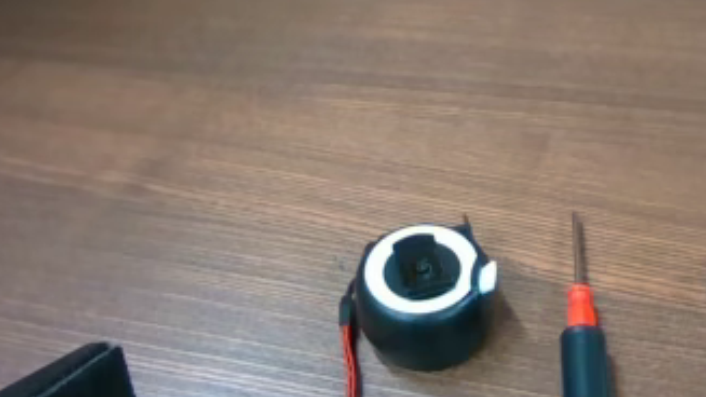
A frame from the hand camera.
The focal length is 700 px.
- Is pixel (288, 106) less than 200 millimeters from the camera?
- No.
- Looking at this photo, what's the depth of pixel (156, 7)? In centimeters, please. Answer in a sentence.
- Pixel (156, 7) is at a depth of 55.4 centimeters.
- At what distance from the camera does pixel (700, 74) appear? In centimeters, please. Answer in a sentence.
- In camera coordinates, pixel (700, 74) has a depth of 39.6 centimeters.
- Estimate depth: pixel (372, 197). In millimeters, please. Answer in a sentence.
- Seen from the camera, pixel (372, 197) lies at a depth of 360 millimeters.
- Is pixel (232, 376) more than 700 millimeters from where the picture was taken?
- No.
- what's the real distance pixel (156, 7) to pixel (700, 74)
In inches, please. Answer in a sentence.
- Pixel (156, 7) and pixel (700, 74) sit about 15.7 inches from each other.
